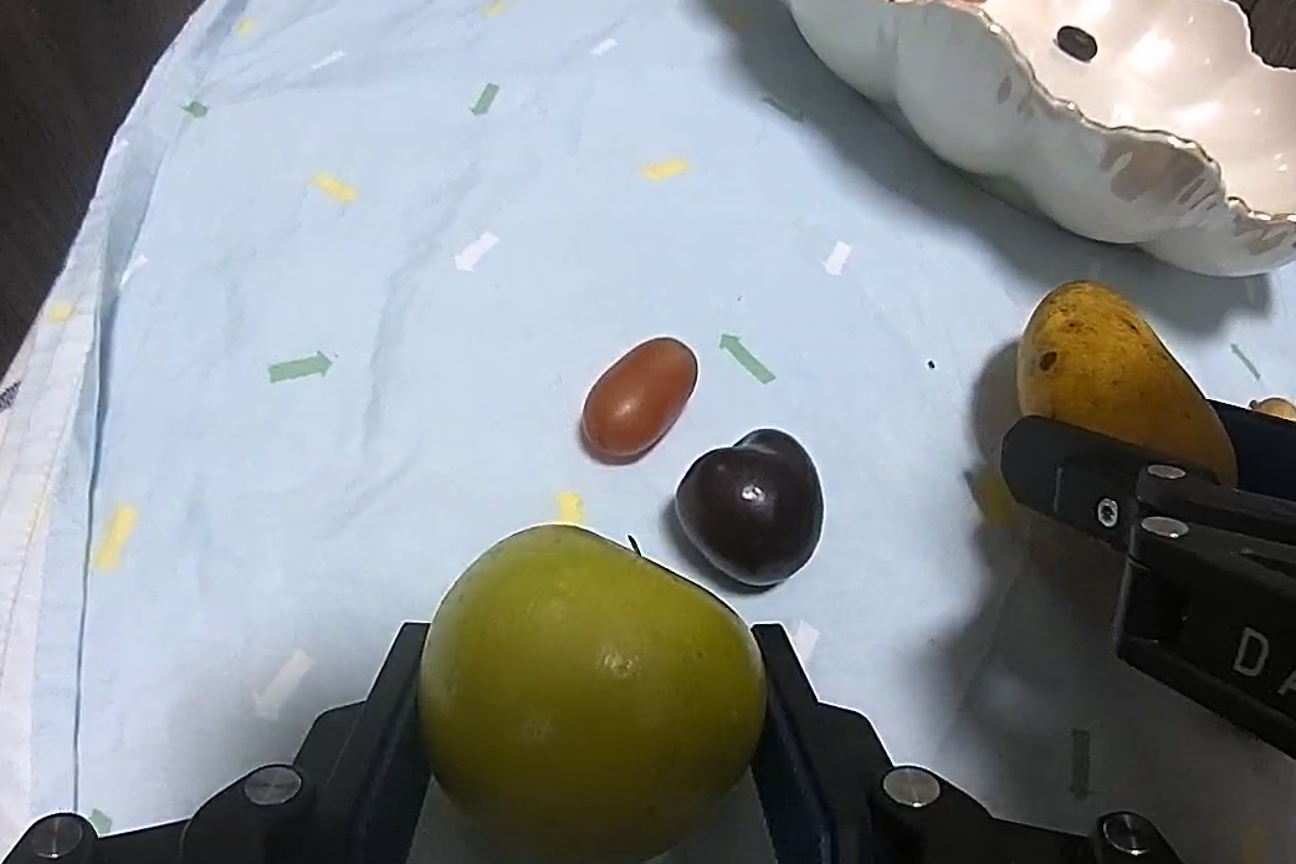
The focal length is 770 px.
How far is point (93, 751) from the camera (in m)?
0.115
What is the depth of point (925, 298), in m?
0.192
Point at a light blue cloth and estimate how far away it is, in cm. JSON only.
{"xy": [457, 151], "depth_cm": 20.7}
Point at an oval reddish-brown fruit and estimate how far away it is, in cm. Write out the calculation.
Location: (644, 392)
Endpoints: (608, 367), (669, 428)
Size in pixels = sqrt((669 - 608)^2 + (428 - 367)^2) = 86 px
Actual size ≈ 1.7 cm
Distance = focal length * actual size / size in pixels = 770 * 1.7 / 86 = 15.2 cm
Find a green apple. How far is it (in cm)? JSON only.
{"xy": [588, 689], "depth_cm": 8.1}
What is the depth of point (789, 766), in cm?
8.0
